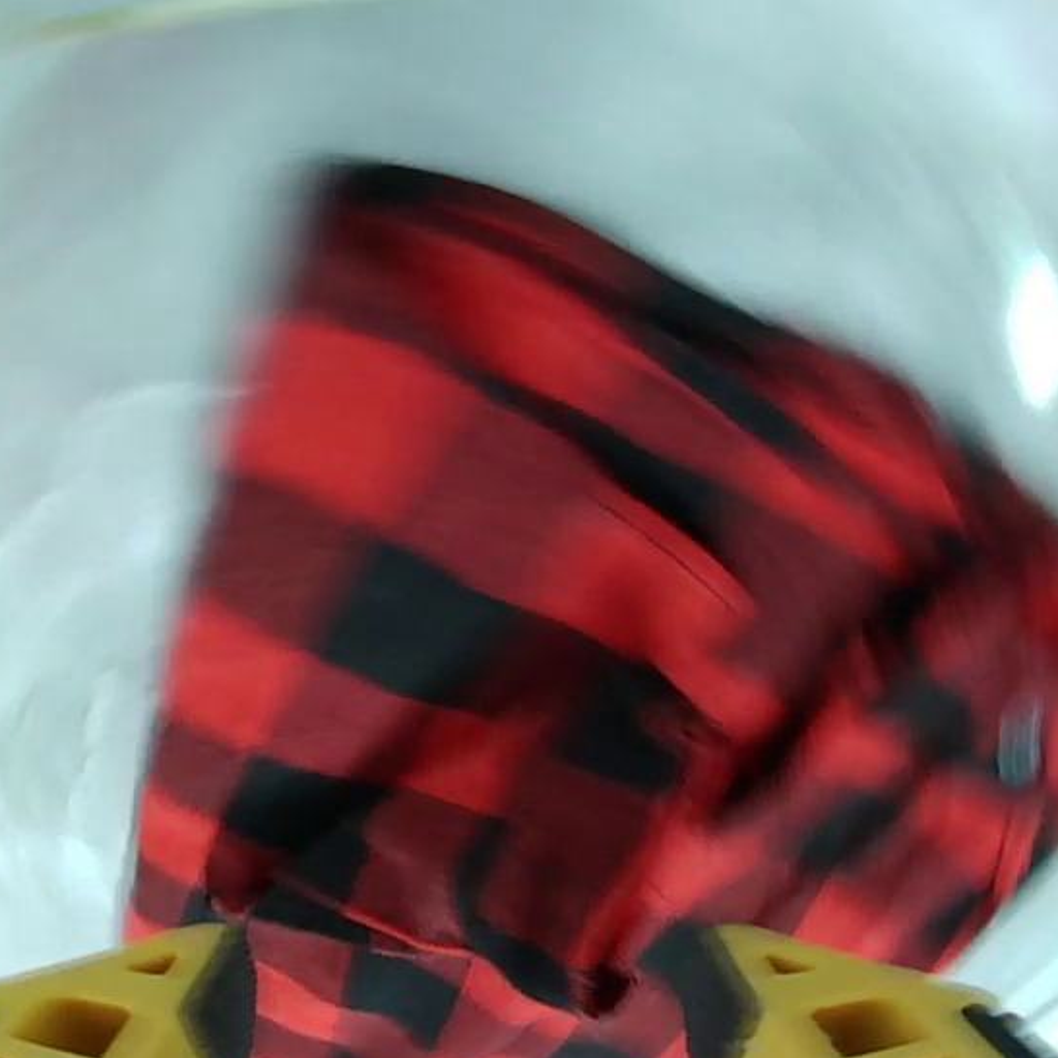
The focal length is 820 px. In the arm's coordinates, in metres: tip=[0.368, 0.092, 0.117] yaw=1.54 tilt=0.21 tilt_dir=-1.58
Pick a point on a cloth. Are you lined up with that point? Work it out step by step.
Cloth: pixel (613, 622)
Going straight down, the gripper lands at: (571, 587)
Offset right in the picture ~ 0.009 m
Offset up in the picture ~ -0.008 m
Picture right, in the arm's axes = (cos(yaw), sin(yaw)) = (cos(1.54), sin(1.54)) = (0.031, 1.000)
Picture up, in the arm's axes = (-sin(yaw), cos(yaw)) = (-1.000, 0.031)
Move = offset right * picture right + offset up * picture up = 0.009 * (0.031, 1.000) + (-0.008) * (-1.000, 0.031) = (0.008, 0.009) m
New position = tip + move = (0.368, 0.092) + (0.008, 0.009) = (0.376, 0.101) m
Length of the move = sqrt(0.008**2 + 0.009**2) = 0.012 m
Lined up (within 0.02 m)? 0.012 < 0.02, so yes
